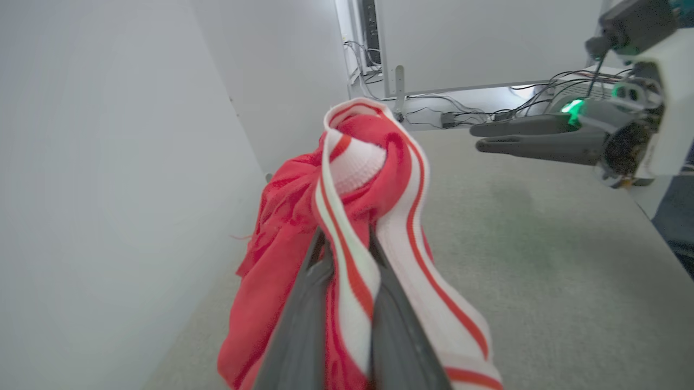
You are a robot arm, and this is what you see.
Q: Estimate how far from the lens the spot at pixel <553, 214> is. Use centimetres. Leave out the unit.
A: 30.5
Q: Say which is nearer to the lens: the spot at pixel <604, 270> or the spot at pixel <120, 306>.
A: spot at pixel <604, 270>
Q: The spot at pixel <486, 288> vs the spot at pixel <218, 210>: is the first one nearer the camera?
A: Yes.
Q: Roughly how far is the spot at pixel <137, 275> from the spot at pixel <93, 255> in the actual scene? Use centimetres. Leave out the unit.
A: 6.1
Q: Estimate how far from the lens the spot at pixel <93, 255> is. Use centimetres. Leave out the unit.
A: 29.2
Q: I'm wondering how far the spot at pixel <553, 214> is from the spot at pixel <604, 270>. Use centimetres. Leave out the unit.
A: 7.8
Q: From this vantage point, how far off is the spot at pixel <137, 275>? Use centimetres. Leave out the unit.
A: 33.7
